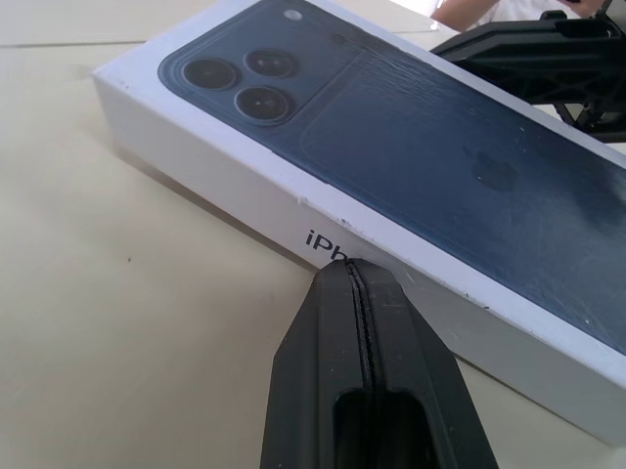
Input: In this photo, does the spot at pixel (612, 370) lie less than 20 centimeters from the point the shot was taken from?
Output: Yes.
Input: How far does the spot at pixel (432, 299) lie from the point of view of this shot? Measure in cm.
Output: 9.1 centimeters.
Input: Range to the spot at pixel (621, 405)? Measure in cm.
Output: 9.1 centimeters.
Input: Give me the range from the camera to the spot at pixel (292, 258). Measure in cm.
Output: 11.8 centimeters.
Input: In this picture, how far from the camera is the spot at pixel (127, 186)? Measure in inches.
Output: 4.7 inches.
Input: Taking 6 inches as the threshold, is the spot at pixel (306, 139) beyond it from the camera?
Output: No.
